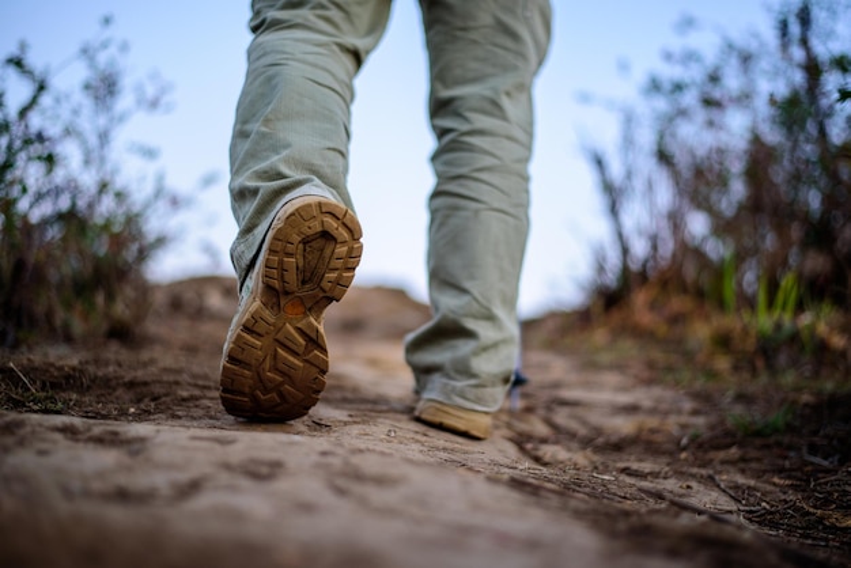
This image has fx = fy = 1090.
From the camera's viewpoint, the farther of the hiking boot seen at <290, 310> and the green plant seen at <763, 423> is the green plant.
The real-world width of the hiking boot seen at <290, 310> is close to 0.3 feet.
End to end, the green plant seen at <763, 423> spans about 0.3 feet.
